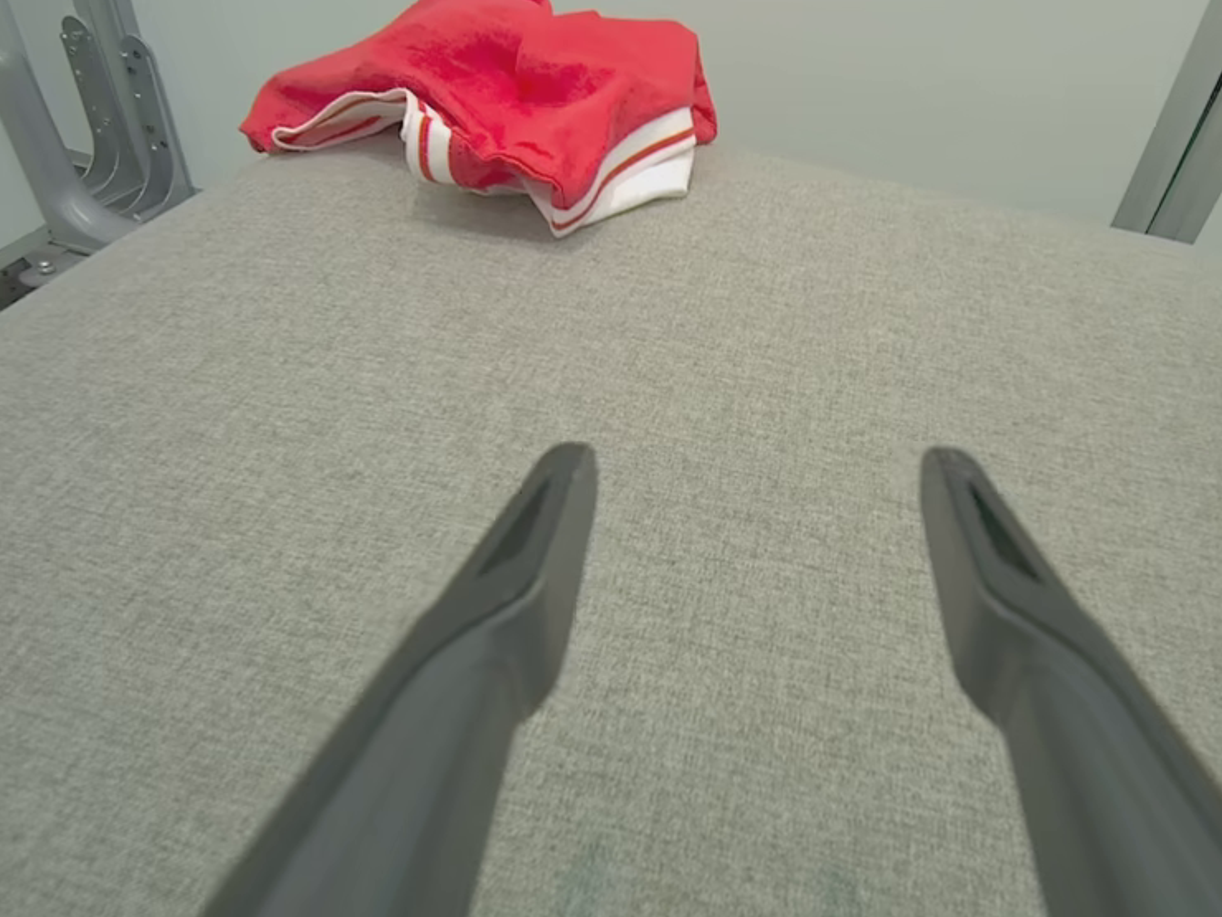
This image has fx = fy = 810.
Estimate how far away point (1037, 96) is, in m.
0.654
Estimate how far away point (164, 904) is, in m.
0.142
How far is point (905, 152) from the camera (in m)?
0.705
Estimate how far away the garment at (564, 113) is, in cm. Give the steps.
Real size ≈ 17.1 cm
Edge pixels: (341, 51), (693, 149)
Size in the image = √((693 - 341)² + (149 - 51)²) = 365 px
Depth = focal length · real size / size in the image = 810 · 17.1 / 365 = 37.9 cm
